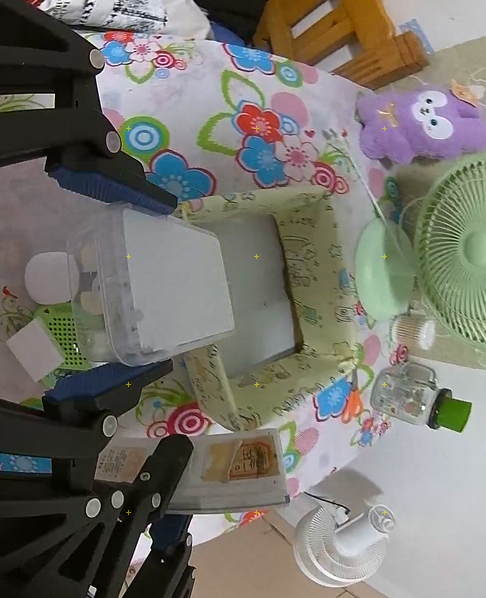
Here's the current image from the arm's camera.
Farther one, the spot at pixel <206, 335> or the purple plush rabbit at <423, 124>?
The purple plush rabbit at <423, 124>.
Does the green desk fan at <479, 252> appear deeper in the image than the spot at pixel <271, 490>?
Yes.
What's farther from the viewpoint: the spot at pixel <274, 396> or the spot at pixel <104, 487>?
The spot at pixel <274, 396>.
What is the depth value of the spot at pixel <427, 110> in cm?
31.7 cm.
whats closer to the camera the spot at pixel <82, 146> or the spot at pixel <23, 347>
The spot at pixel <82, 146>.
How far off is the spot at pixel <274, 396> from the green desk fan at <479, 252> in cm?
25.2 cm.
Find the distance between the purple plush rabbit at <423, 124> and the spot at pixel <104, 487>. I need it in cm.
52.2 cm.
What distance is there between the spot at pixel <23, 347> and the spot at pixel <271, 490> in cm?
22.2 cm.
